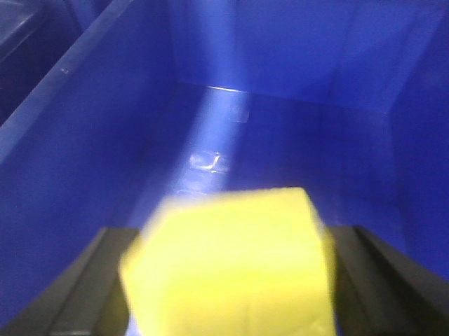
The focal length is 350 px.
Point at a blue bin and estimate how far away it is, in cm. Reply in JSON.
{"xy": [195, 98], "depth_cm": 51.4}
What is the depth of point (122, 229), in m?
0.10
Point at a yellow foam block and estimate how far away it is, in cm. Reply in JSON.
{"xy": [229, 265], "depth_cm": 8.5}
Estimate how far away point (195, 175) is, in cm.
41.9
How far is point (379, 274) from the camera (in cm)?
8.5
